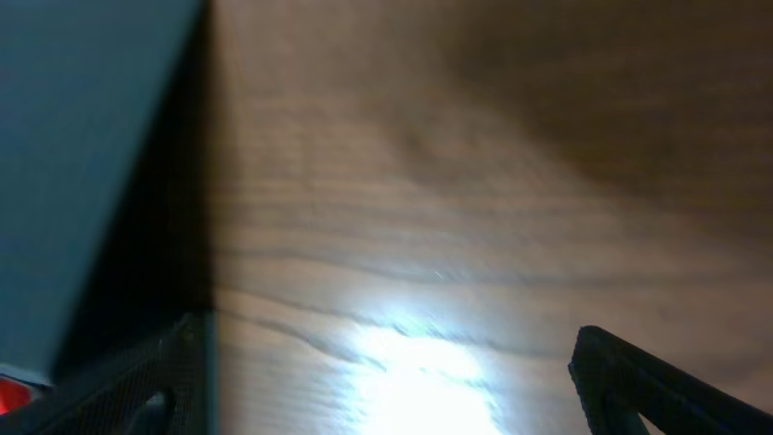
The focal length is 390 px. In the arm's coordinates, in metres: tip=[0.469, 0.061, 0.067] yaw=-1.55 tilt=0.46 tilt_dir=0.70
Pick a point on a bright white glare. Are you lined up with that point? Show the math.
Bright white glare: at (419, 398)
Going straight down, the gripper lands at: (437, 283)
Error right in the image ≈ -0.007 m
Error up in the image ≈ -0.054 m
Image right, in the arm's axes = (cos(yaw), sin(yaw)) = (cos(-1.55), sin(-1.55)) = (0.021, -1.000)
Image up, in the arm's axes = (-sin(yaw), cos(yaw)) = (1.000, 0.021)
Move = error right × image right + error up × image up = -0.007 × (0.021, -1.000) + (-0.054) × (1.000, 0.021) = (-0.054, 0.006) m
Target = tip + move = (0.469, 0.061) + (-0.054, 0.006) = (0.415, 0.067) m
Length of the move = √((-0.054)² + 0.006²) = 0.054 m
Lined up (within 0.02 m)? 0.054 ≥ 0.02, so no
